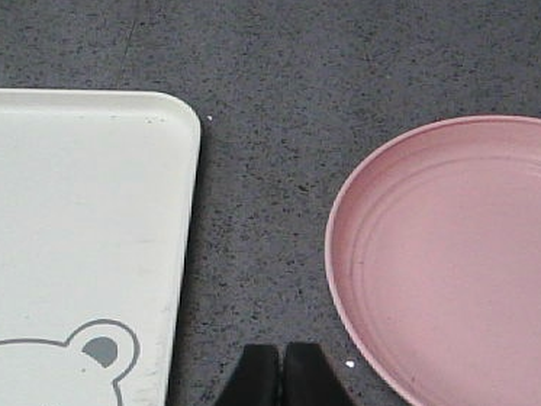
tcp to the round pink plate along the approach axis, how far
That'd be 22.2 centimetres.
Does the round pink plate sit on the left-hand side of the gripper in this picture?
No
